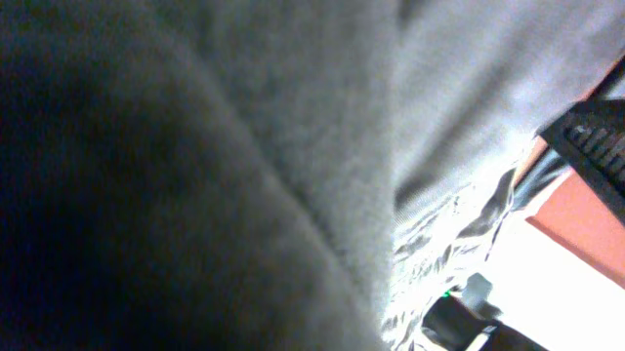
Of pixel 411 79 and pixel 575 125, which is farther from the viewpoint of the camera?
pixel 575 125

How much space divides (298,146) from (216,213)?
0.028 meters

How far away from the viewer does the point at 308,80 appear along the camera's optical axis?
0.084m

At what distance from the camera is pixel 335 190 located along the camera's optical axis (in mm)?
92

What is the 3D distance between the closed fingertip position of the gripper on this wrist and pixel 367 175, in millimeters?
39

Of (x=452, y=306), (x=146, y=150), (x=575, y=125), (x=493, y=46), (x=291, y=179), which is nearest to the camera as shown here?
(x=146, y=150)

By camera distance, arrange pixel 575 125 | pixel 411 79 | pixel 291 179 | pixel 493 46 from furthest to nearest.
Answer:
pixel 575 125, pixel 493 46, pixel 411 79, pixel 291 179

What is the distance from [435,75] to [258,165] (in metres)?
0.080

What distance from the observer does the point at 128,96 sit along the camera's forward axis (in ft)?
0.199

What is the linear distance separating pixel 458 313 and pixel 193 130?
1.447 feet

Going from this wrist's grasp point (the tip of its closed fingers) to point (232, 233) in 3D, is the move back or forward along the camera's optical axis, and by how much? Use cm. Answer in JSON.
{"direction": "back", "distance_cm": 2.6}

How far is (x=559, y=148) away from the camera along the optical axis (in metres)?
0.178

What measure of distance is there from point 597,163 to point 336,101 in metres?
0.161

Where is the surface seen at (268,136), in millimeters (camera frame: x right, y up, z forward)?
(-11, 10, 78)

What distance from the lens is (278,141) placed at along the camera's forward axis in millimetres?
80

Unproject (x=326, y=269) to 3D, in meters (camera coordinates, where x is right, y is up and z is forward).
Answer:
(0.003, -0.024, 0.080)

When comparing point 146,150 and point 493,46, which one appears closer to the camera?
point 146,150

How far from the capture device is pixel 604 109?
15.8cm

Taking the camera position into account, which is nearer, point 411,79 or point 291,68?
point 291,68

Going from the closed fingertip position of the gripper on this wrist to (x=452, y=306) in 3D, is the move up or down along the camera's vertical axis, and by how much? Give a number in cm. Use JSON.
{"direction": "down", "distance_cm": 13.7}

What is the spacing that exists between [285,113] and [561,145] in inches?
6.89

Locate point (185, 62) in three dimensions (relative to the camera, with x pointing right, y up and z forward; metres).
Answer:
(-0.027, 0.024, 0.066)

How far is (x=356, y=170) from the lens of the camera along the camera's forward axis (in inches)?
3.85

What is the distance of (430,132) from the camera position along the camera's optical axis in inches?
4.93

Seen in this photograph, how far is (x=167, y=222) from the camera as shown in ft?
0.205

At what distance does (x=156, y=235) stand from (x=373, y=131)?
0.226ft

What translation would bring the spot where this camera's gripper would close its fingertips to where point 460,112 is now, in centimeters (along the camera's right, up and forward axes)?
(6.4, 6.1, 4.0)
